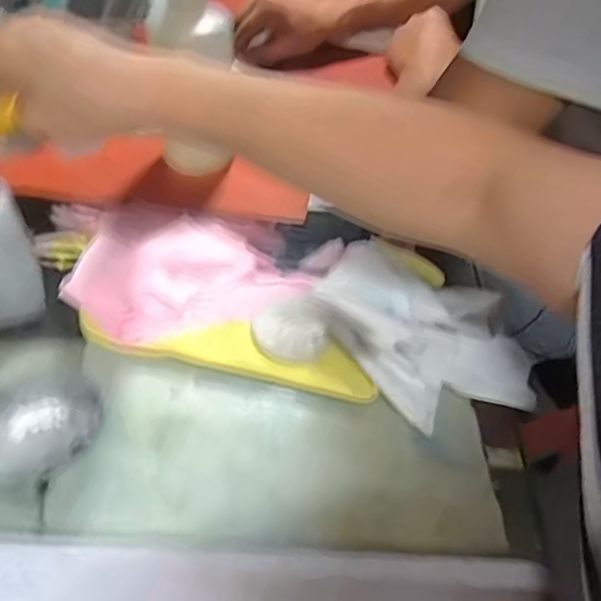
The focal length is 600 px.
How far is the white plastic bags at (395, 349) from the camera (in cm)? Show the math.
Endpoints: (303, 292), (534, 408)
True span ≈ 19.9 cm
Span in the image = √((534 - 303)² + (408 - 292)²) = 258 px
Distance from the camera = focal length × true span / span in the image = 600 × 19.9 / 258 = 46.3 cm
